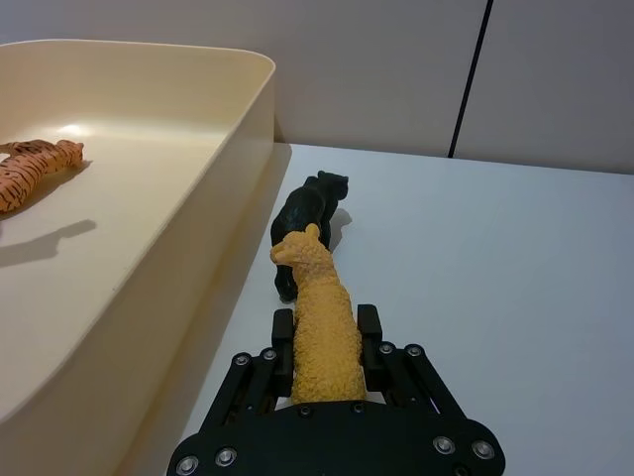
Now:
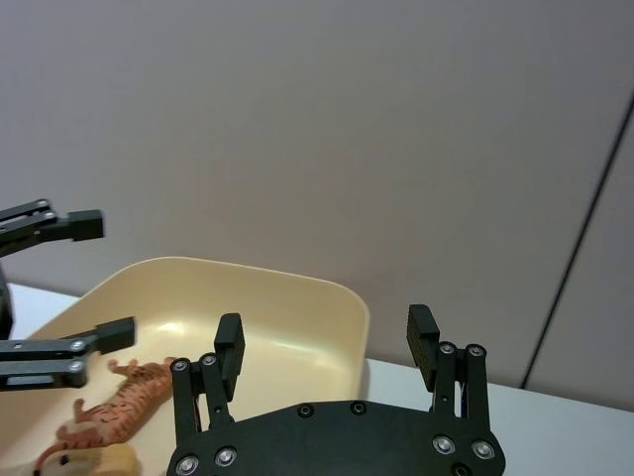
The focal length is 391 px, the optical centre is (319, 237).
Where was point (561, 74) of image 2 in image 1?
out of view
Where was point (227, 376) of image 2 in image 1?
on the gripper
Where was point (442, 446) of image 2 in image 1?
on the gripper
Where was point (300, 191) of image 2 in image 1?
out of view
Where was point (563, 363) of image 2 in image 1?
[489, 124]
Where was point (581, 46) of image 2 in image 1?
out of view
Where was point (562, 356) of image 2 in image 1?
[487, 115]
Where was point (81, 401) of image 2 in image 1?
out of view
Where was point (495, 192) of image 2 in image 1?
out of view
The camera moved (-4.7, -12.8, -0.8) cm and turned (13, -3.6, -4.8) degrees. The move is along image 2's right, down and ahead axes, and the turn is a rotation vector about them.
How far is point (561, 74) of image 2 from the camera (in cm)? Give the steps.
In image 1: out of view, so can't triangulate
Estimated depth ≈ 25.9 cm
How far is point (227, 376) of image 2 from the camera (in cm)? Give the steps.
In image 1: it moves with the camera, so can't triangulate
Estimated depth ≈ 14.6 cm
